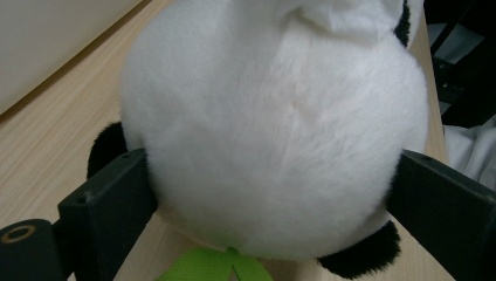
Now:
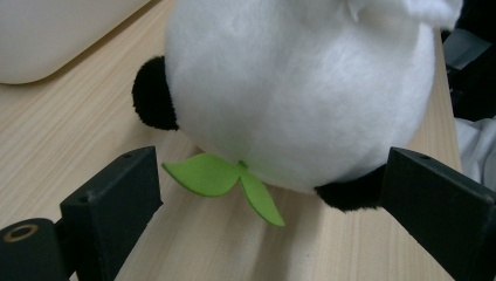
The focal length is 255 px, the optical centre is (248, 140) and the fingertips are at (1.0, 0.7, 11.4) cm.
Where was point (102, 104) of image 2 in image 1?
[57, 148]
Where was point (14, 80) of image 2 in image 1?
out of view
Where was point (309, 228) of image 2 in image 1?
out of view
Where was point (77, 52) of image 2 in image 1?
[28, 89]
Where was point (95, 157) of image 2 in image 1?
[45, 212]
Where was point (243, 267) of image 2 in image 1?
out of view
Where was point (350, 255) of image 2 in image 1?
out of view
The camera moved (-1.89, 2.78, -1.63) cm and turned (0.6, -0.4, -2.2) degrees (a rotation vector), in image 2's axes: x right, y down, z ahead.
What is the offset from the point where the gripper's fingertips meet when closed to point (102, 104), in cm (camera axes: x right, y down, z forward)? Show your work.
Same point in image 1: (57, 148)
Lens distortion: small
Without the rotation = (57, 148) rotated by (-0.6, 0.4, 2.2) degrees = (60, 143)
Shift in x = 60 - 102 = -42 px
Pixels from centre = 60 - 248 = -188 px
Depth = (focal length * move right - pixels from centre * move ahead) / shift = (255 * (-1.89) - (-188) * (-1.63)) / (-42) = (-481.95 - 306.44) / (-42) = -788.39 / (-42) = 18.8 cm
Right of the camera = (x - centre x) * depth / focal length = (102 - 248) * 18.8 / 255 = -10.8 cm
Down from the camera = (y - centre y) * depth / focal length = (104 - 140) * 18.8 / 255 = -2.7 cm
Offset = (right, down, depth) - fingertips = (-10.8, -2.7, 18.8) - (1.0, 0.7, 11.4) = (-11.8, -3.4, 7.4) cm
Between the fingers? no
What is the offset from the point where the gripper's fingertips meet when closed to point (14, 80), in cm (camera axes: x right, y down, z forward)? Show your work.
Same point in image 1: out of view, so can't triangulate
Estimated depth ~ 16.4 cm
Right of the camera ~ -15.2 cm
Down from the camera ~ -3.9 cm
Offset = (right, down, depth) - fingertips = (-15.2, -3.9, 16.4) - (1.0, 0.7, 11.4) = (-16.2, -4.6, 5.0) cm
Between the fingers? no
